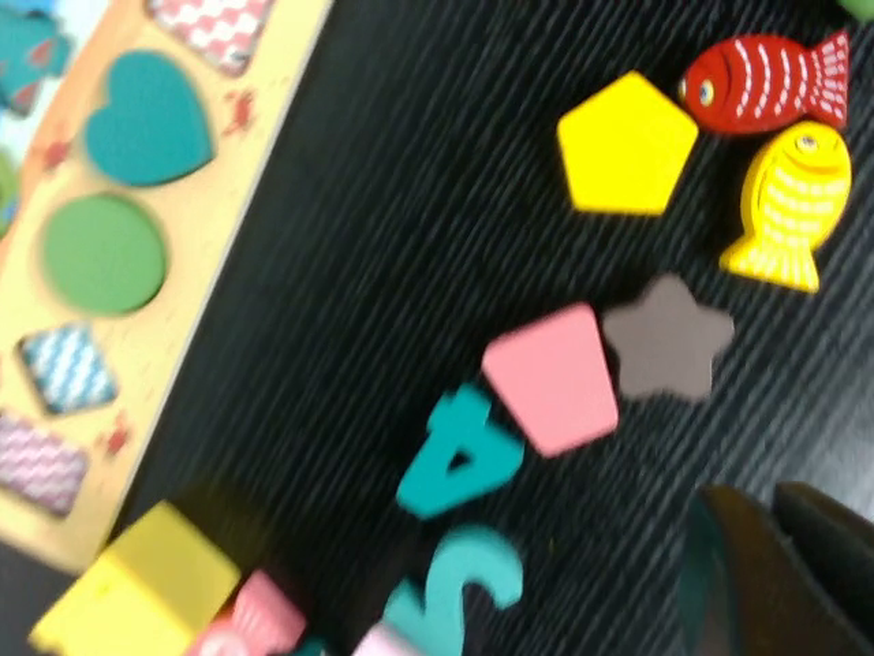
- Report the longest visible dimension of the red fish at column 762, row 84.
(A) 8 cm
(B) 4 cm
(C) 2 cm
(D) 16 cm
- B
- Looking at the picture, what's the actual width of the pink trapezoid?
(A) 1 cm
(B) 3 cm
(C) 12 cm
(D) 6 cm
- B
- How far back from the lens is the red fish at column 762, row 84?
(A) 10 cm
(B) 21 cm
- B
- Estimate the distance that separates the yellow fish at column 784, row 204 and the red fish at column 762, row 84. Answer in cm. Round it.
- 3 cm
- Please tell me the depth of the pink trapezoid as seen from the camera.
(A) 46 cm
(B) 23 cm
- B
- Quick check: width of the red fish at column 762, row 84?
(A) 11 cm
(B) 2 cm
(C) 5 cm
- B
- How much distance separates the camera from the yellow fish at column 784, row 204?
(A) 10 cm
(B) 21 cm
- B
